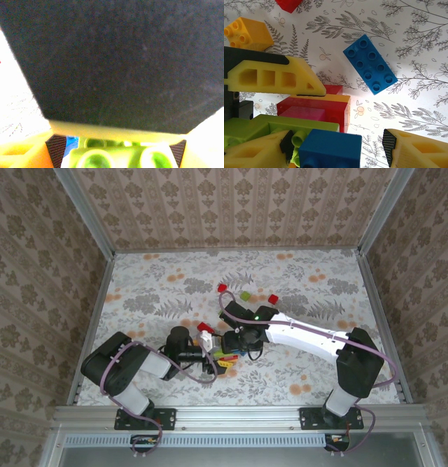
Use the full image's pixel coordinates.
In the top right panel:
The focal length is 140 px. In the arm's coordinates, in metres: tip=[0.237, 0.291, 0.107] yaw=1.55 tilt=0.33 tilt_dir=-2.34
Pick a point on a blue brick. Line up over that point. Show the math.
Blue brick: at (329, 148)
Where the gripper would land: (338, 135)
Offset right in the image ≈ 0.001 m
Offset up in the image ≈ 0.009 m, after correcting for the viewing angle (in raw pixels, the point is below the landing spot)
Image right, in the arm's axes = (cos(yaw), sin(yaw)) = (cos(1.55), sin(1.55)) = (0.021, 1.000)
Image up, in the arm's axes = (-sin(yaw), cos(yaw)) = (-1.000, 0.021)
Move = offset right × image right + offset up × image up = 0.001 × (0.021, 1.000) + 0.009 × (-1.000, 0.021) = (-0.009, 0.001) m
Goal = tip + move = (0.237, 0.291) + (-0.009, 0.001) = (0.228, 0.292) m
Distance to move = √((-0.009)² + 0.001²) = 0.009 m
Lined up already (within 0.02 m)? 0.009 < 0.02, so yes
